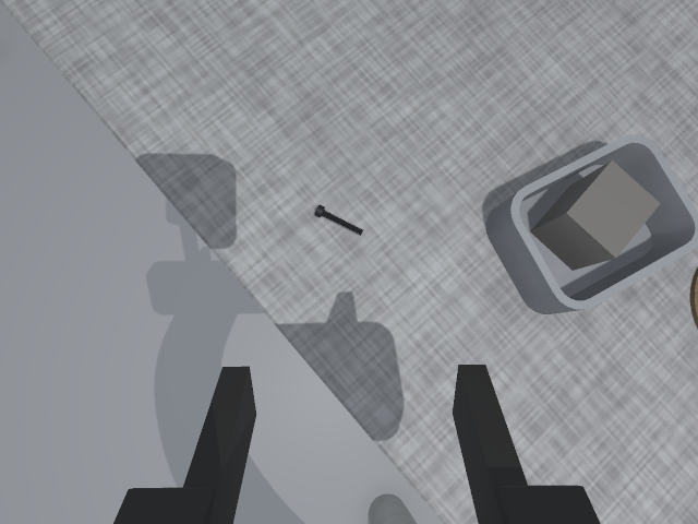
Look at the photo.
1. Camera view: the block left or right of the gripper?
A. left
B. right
B.
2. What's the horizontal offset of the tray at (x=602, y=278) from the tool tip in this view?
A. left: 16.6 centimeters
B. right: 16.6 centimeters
B.
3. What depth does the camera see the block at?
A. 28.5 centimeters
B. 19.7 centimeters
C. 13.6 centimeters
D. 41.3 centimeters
A.
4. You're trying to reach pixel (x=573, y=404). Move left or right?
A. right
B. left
A.
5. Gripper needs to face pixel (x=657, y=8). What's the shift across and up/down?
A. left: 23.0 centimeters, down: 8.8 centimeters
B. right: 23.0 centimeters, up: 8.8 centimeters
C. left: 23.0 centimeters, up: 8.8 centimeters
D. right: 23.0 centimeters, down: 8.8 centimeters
B.
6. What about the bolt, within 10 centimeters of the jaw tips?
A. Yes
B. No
B.
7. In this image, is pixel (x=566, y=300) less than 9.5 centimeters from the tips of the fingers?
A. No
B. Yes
A.
